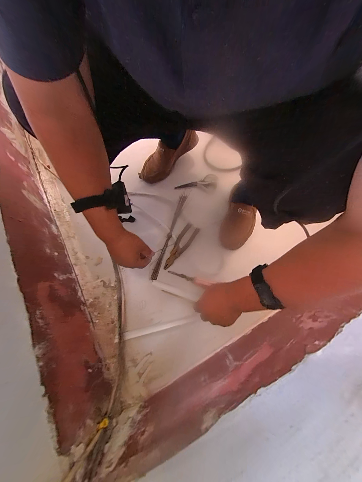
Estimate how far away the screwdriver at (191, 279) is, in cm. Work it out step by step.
Edges: (167, 272), (211, 285)
Physical span parallel to the image plane ≈ 13.8 cm
Span in the image = √((211 - 167)² + (285 - 272)²) = 46 px
Focal length ≈ 170 px
Distance = focal length × physical span / span in the image = 170 × 13.8 / 46 = 51.0 cm
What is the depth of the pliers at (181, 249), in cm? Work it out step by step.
Edges: (192, 226), (164, 269)
Physical span parallel to the image plane ≈ 16.5 cm
Span in the image = √((192 - 164)² + (269 - 226)²) = 51 px
Distance = focal length × physical span / span in the image = 170 × 16.5 / 51 = 55.0 cm
